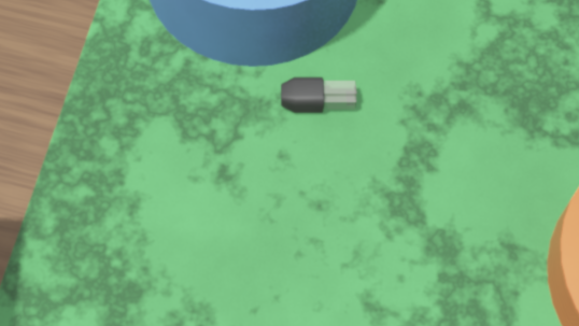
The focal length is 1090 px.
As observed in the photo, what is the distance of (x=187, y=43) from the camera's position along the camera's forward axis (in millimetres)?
520

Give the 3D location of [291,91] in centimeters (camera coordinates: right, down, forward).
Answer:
(0.1, -3.3, 50.0)

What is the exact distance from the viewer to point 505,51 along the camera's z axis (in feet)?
1.734

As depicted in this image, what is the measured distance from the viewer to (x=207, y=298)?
468 mm

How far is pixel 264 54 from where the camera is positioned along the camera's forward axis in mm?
511

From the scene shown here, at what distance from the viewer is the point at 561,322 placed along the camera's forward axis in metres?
0.467

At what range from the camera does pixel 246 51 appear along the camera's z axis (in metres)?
0.508

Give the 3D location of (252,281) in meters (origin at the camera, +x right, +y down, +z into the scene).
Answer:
(-0.016, 0.052, 0.473)

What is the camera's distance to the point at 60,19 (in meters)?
0.530

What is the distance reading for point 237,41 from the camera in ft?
1.644

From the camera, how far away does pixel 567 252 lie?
1.500 ft
